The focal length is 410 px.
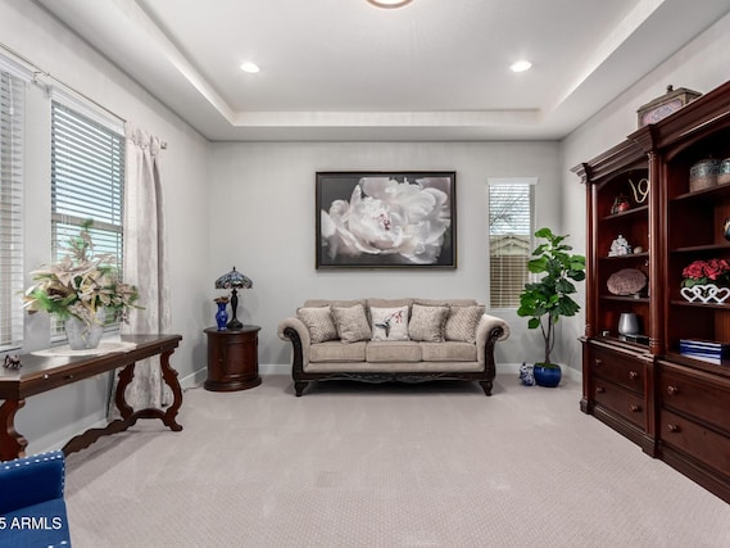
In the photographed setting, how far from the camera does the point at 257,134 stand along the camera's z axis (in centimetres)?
495

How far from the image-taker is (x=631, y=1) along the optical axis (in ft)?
8.82

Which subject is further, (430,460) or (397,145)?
(397,145)

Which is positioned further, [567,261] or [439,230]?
[439,230]

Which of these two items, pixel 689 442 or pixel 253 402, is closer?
pixel 689 442

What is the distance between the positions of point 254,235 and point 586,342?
12.7ft

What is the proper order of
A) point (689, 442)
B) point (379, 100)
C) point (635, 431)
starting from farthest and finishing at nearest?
point (379, 100) → point (635, 431) → point (689, 442)

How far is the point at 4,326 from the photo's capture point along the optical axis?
2549mm

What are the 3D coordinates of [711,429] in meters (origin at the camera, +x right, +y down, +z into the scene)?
(1.93, 0.86, 2.22)

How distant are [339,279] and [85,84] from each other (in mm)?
3069

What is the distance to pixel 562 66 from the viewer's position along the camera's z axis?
358cm

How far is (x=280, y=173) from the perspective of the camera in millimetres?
5222

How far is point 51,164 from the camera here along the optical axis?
2.86 m

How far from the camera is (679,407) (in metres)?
2.47

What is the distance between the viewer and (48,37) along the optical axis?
2790 millimetres

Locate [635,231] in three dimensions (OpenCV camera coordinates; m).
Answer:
(2.35, -0.37, 3.49)

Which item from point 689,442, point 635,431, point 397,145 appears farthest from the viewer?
point 397,145

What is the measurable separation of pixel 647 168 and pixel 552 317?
1.81 metres

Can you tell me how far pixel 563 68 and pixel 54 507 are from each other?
441 cm

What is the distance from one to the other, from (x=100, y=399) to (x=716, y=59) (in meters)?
5.08

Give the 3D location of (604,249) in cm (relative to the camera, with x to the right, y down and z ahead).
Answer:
(207, -21, 347)

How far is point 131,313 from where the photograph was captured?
3.48 meters

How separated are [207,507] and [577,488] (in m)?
1.98
